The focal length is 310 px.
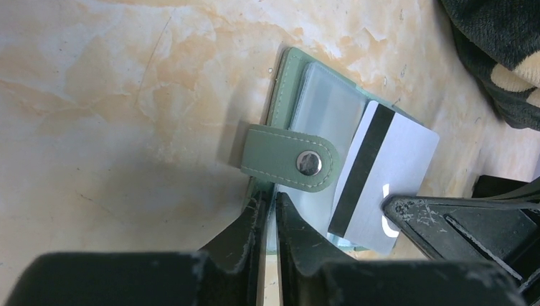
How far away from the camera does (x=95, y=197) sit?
106 millimetres

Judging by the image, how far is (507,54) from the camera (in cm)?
22.7

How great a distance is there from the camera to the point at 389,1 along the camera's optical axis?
7.88 inches

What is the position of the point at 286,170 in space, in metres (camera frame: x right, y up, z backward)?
(0.007, -0.007, -0.124)

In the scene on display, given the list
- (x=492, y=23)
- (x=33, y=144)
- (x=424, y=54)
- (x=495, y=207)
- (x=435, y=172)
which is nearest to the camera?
(x=33, y=144)

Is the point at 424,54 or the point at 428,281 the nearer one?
the point at 428,281

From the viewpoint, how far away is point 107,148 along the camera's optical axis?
10.7 centimetres

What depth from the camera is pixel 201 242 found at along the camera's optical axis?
0.450 feet

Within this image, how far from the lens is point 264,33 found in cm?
14.2

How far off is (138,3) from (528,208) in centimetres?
21.8

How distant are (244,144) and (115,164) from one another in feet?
0.182

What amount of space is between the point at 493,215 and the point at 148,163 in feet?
0.628

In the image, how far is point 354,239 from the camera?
19.5 centimetres

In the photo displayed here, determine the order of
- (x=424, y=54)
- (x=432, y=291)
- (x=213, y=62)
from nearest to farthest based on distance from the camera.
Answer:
(x=432, y=291), (x=213, y=62), (x=424, y=54)

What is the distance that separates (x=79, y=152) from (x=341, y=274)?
100mm

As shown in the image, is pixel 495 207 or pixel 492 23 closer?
pixel 495 207

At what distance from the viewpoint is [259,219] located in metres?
0.107

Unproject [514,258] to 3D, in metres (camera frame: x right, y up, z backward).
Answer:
(0.141, -0.061, -0.175)

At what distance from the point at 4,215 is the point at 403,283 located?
0.363ft

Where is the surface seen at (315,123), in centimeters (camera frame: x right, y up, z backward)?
(2.4, 1.5, -16.5)

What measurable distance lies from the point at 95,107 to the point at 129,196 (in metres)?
0.034

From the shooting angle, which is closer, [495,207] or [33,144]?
[33,144]

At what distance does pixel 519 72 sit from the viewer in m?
0.237
